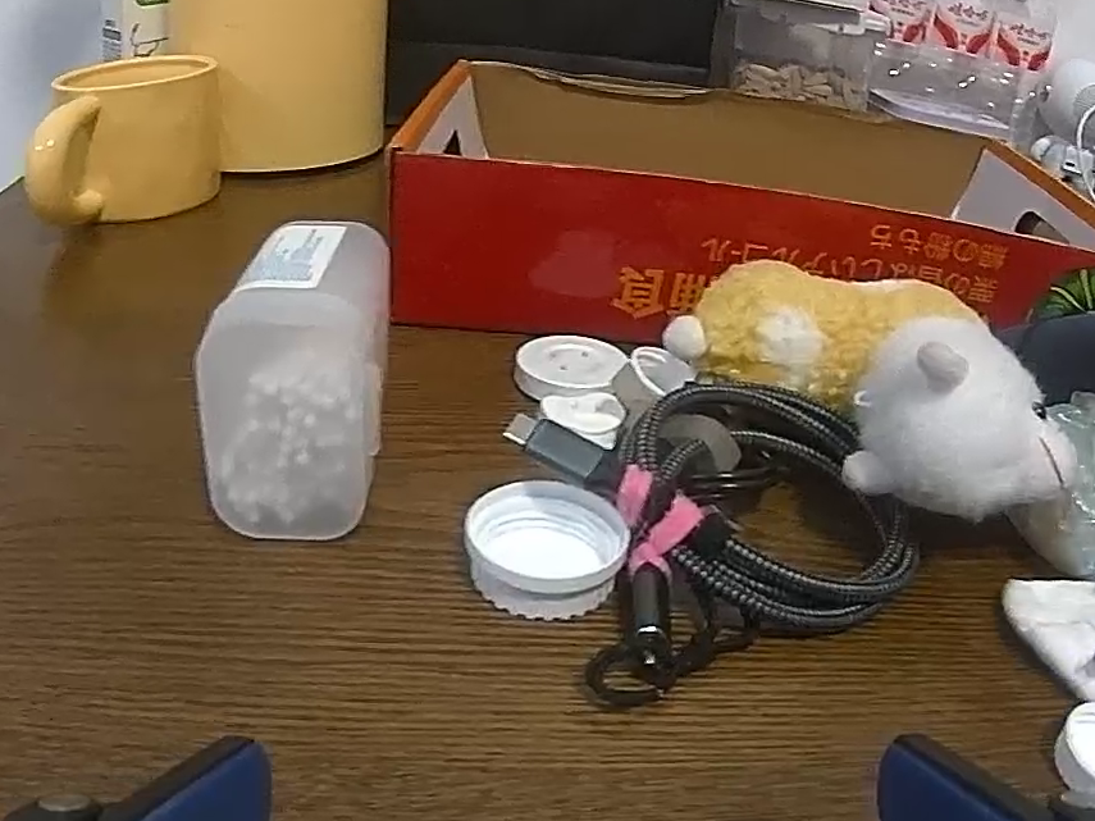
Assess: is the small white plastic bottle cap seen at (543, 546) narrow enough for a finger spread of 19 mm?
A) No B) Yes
A
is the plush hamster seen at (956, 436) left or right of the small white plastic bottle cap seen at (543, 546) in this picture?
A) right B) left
A
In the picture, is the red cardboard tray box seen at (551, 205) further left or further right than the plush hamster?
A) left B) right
A
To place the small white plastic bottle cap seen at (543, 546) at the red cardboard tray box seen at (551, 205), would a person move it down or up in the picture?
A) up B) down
A
